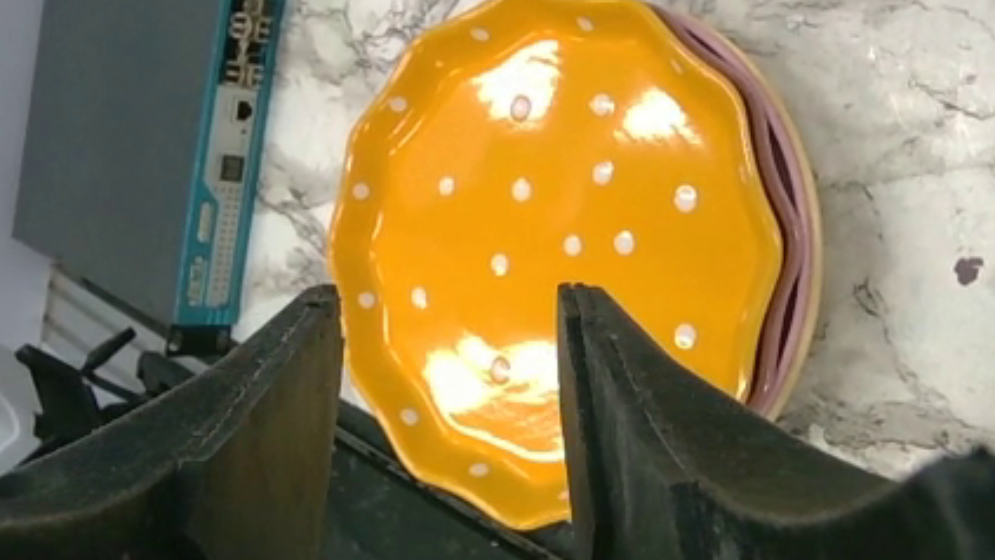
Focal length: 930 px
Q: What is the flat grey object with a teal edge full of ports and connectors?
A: An electronic device
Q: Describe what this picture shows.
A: A gripper's two dark fingers reach toward a stack of plates, with a yellow-orange polka-dot one on top, on a marble-patterned surface beside a grey and teal electronic device.
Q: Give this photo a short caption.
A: Gripper over stacked scalloped plates
Q: In order to align with the pink plate at (793, 205), should the arm translate left or right?
A: right
